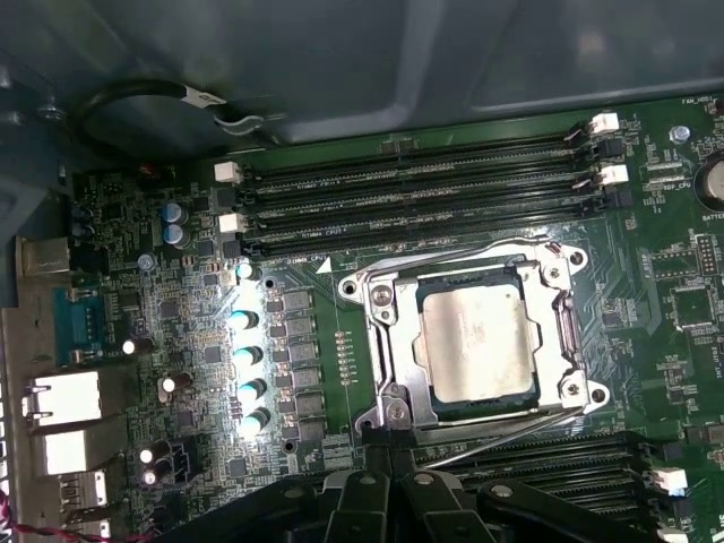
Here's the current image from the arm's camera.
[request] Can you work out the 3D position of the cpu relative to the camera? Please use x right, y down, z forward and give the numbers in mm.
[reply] (46, 26, 177)
